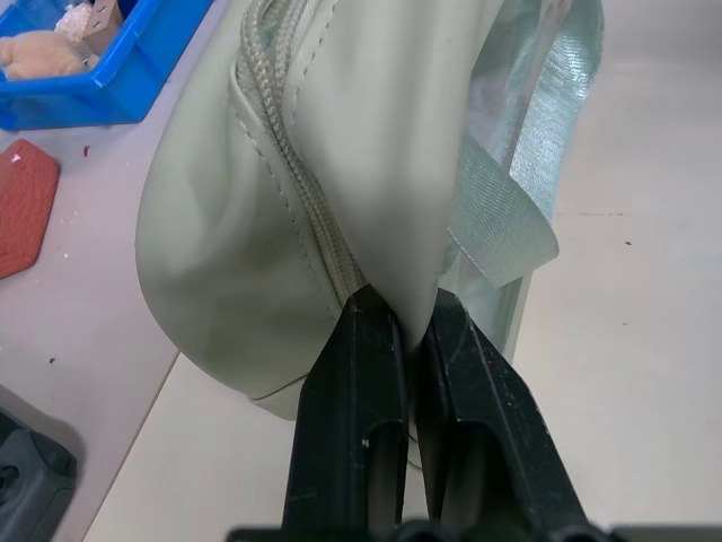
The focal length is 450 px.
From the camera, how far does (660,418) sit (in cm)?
18.2

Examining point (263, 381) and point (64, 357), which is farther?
point (64, 357)

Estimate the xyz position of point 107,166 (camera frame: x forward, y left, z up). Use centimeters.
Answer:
(41.3, 23.7, 9.9)

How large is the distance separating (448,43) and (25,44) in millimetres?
534

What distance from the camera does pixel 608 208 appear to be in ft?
0.76

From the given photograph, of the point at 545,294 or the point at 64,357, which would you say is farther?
the point at 64,357

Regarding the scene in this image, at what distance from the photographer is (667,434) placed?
0.18m

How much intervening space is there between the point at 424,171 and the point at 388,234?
0.44 inches

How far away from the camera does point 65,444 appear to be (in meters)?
0.28

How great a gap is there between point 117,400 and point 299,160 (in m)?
0.27

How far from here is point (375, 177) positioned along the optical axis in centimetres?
6.9

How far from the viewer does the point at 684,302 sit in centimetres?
20.0

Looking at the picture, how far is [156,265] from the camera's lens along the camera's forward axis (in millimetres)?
98

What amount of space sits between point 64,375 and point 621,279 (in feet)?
1.16

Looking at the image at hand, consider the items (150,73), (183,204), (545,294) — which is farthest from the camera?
(150,73)

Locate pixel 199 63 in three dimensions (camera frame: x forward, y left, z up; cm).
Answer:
(9.7, 3.6, 4.6)

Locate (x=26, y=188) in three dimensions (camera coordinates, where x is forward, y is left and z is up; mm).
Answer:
(393, 299, 76)

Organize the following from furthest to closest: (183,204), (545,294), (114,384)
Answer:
(114,384) → (545,294) → (183,204)

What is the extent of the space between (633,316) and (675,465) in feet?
0.21

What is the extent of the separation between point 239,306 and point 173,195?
1.13 inches

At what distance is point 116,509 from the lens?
0.807ft

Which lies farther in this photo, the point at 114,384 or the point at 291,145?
the point at 114,384

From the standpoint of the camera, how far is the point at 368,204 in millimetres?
70
